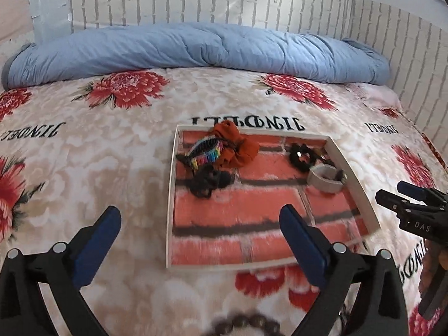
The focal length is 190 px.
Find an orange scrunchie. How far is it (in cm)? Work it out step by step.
Location: (246, 149)
Endpoints: (234, 124), (237, 167)
Apparent span = sqrt((237 - 234)**2 + (167 - 124)**2) = 43 px
Real span ~ 7.0 cm
Distance = focal length * real span / apparent span = 190 * 7.0 / 43 = 30.9 cm
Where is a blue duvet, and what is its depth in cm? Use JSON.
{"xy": [88, 53], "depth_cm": 56.2}
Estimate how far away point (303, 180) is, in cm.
30.2
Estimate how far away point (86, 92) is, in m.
0.511
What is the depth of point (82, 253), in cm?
6.2
